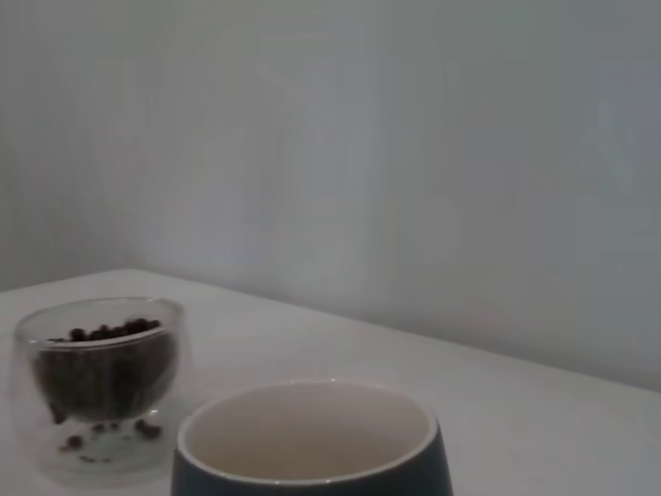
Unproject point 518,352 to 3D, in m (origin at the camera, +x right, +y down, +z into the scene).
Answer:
(0.150, 0.083, 0.510)

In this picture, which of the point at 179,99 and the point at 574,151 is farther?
the point at 179,99

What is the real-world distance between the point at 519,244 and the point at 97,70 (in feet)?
1.648

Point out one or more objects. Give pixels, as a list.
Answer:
- mug (312, 441)

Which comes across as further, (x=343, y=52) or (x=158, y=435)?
(x=343, y=52)

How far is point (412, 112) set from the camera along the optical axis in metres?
0.514

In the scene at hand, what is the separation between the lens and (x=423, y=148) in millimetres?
516

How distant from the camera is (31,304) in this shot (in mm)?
648

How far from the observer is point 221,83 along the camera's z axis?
2.034 ft

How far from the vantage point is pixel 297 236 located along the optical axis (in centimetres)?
61.2

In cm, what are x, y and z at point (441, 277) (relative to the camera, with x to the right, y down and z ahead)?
(9.3, 2.5, 53.5)

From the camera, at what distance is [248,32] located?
0.586 m

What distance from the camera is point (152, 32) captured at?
2.151 ft

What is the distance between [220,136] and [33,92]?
0.313 m

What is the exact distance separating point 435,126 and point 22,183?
0.608 metres

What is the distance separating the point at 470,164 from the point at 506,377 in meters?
0.163

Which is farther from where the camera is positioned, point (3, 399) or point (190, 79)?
point (190, 79)

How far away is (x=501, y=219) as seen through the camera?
19.39 inches
